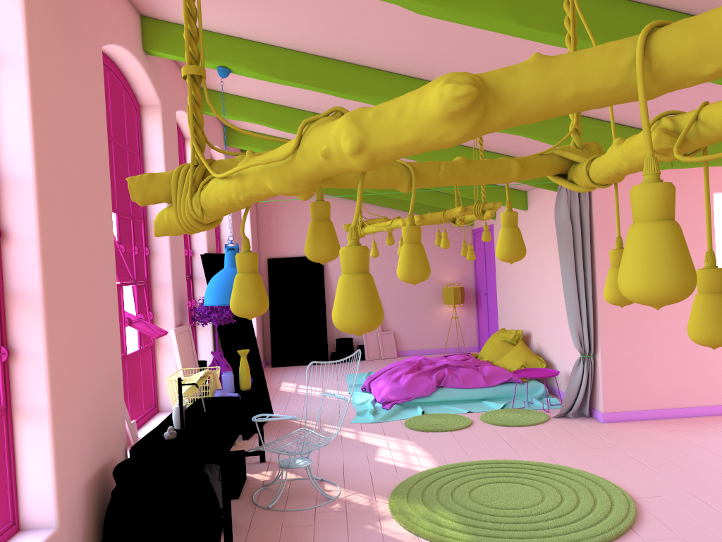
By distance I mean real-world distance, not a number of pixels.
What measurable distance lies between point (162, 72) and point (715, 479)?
6.05m

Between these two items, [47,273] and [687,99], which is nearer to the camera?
[47,273]

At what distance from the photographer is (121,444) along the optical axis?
13.7 feet

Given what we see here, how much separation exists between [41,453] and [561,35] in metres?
3.47

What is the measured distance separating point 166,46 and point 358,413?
16.3 ft

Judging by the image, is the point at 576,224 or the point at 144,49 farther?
the point at 576,224

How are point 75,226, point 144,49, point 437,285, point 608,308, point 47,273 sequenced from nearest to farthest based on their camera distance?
point 47,273 → point 75,226 → point 144,49 → point 608,308 → point 437,285

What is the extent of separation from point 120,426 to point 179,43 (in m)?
3.12

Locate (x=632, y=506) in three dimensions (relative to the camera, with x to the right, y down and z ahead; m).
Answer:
(2.04, 1.71, 4.70)

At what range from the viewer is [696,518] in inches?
178

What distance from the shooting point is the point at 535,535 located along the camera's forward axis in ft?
14.0

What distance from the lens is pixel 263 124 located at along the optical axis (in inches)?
286

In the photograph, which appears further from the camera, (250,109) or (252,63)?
(250,109)

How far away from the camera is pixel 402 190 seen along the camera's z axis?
1876 mm

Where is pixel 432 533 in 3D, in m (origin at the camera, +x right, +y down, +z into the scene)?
(0.51, 1.80, 4.41)

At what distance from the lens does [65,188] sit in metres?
3.50

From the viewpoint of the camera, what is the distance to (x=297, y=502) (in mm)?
5237

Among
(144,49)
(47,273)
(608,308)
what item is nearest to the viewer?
(47,273)

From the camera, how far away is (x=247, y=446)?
7016 mm

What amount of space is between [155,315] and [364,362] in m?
7.23

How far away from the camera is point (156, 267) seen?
5750 millimetres

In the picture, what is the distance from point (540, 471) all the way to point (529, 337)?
4.37 metres

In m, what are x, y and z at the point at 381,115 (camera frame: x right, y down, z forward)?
(0.03, -0.27, 1.04)
